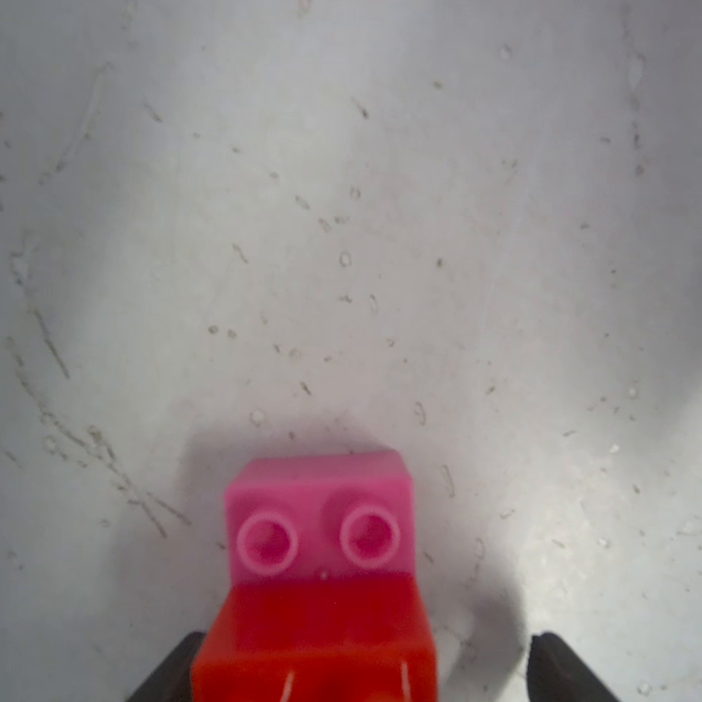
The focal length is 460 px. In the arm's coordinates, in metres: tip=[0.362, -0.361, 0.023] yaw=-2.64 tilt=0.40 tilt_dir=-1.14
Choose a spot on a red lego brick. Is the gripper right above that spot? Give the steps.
Red lego brick: at (314, 665)
Where the gripper would land: (378, 646)
Offset right in the image: about -0.009 m
Offset up in the image: about 0.021 m (as if seen from straight overhead; perspective puts the point's pixel below the landing spot)
Image right, in the arm's axes = (cos(yaw), sin(yaw)) = (cos(-2.64), sin(-2.64)) = (-0.877, -0.481)
Image up, in the arm's axes = (-sin(yaw), cos(yaw)) = (0.481, -0.877)
Move = offset right * image right + offset up * image up = -0.009 * (-0.877, -0.481) + 0.021 * (0.481, -0.877) = (0.018, -0.014) m
Goal = tip + move = (0.362, -0.361) + (0.018, -0.014) = (0.380, -0.375) m
Distance to move = sqrt(0.018^2 + (-0.014)^2) = 0.023 m
Lined up (within 0.02 m)? 0.023 >= 0.02, so no
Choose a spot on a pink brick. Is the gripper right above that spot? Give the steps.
Pink brick: at (318, 515)
Where the gripper would land: (378, 646)
Offset right in the image: about -0.010 m
Offset up in the image: about 0.034 m
Image right, in the arm's axes = (cos(yaw), sin(yaw)) = (cos(-2.64), sin(-2.64)) = (-0.877, -0.481)
Image up, in the arm's axes = (-sin(yaw), cos(yaw)) = (0.481, -0.877)
Move = offset right * image right + offset up * image up = -0.010 * (-0.877, -0.481) + 0.034 * (0.481, -0.877) = (0.025, -0.025) m
Goal = tip + move = (0.362, -0.361) + (0.025, -0.025) = (0.387, -0.386) m
Distance to move = sqrt(0.025^2 + (-0.025)^2) = 0.035 m
Lined up (within 0.02 m)? 0.035 >= 0.02, so no
